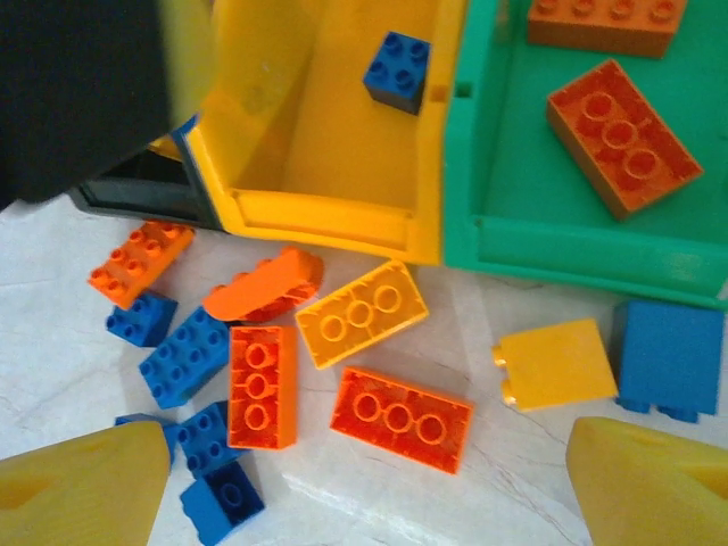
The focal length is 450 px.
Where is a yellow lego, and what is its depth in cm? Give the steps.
Position in the image: (557, 364)
Endpoints: (508, 375), (605, 356)
Span in the image = sqrt((605 - 508)^2 + (375 - 356)^2) = 99 px
True span ≈ 3.8 cm
Depth = focal length * true span / span in the image = 450 * 3.8 / 99 = 17.3 cm
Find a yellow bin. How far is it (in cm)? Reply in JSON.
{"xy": [304, 159], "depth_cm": 26.8}
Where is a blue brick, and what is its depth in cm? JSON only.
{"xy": [398, 68], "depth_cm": 23.5}
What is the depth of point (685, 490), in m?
0.062
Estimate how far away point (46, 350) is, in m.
0.325
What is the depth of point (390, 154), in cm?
25.0
